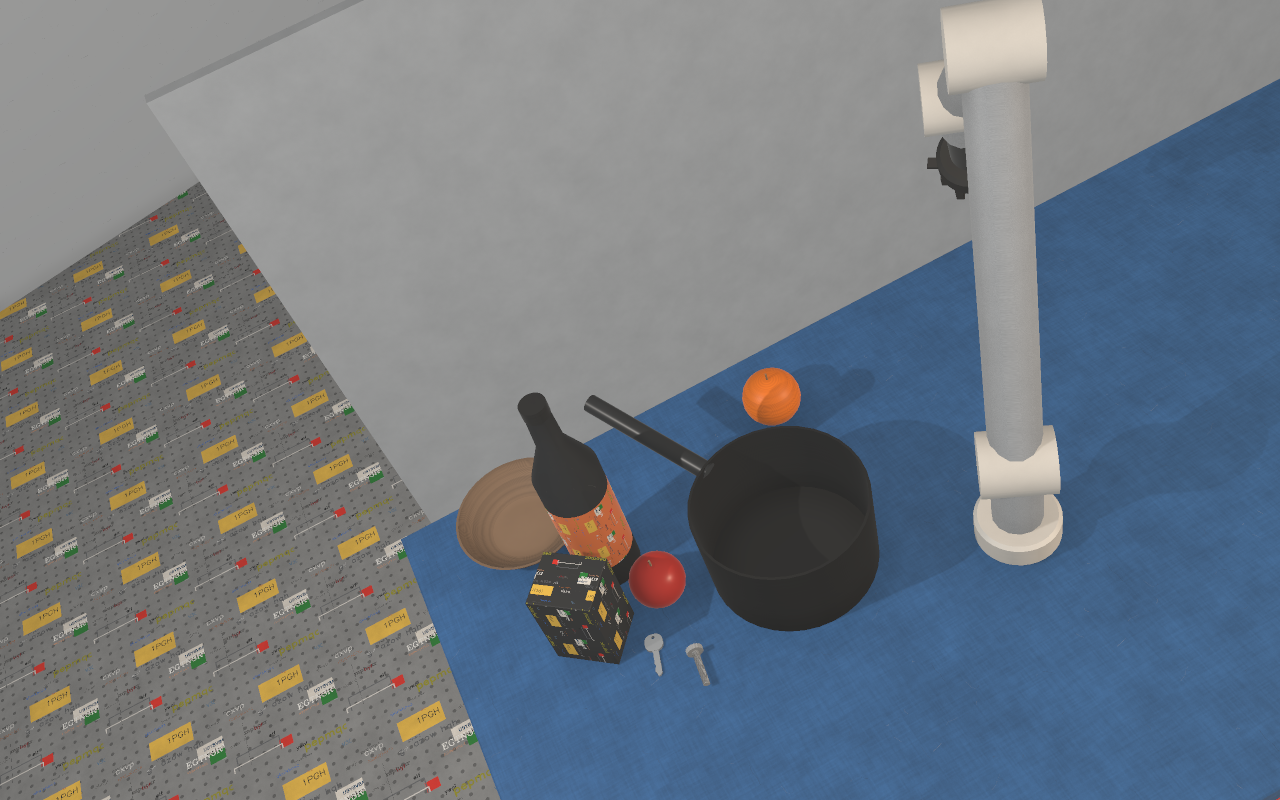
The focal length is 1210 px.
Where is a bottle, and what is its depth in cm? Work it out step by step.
Location: (577, 492)
Edges: (544, 505), (604, 473)
Size in the image = √((604 − 544)² + (505 − 473)²) = 68 px
Actual size ≈ 7.3 cm
Depth = focal length × actual size / size in the image = 1210 × 7.3 / 68 = 129.9 cm
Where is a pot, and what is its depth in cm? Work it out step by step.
Location: (775, 520)
Edges: (689, 526), (819, 431)
Size in the image = √((819 − 689)² + (526 − 431)²) = 161 px
Actual size ≈ 18.1 cm
Depth = focal length × actual size / size in the image = 1210 × 18.1 / 161 = 136.0 cm
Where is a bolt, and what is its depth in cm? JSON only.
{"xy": [696, 654], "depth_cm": 131.9}
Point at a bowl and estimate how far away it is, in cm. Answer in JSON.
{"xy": [506, 520], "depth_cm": 151.5}
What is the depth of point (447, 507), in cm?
207.1
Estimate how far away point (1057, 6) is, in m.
1.908
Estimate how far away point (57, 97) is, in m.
3.294
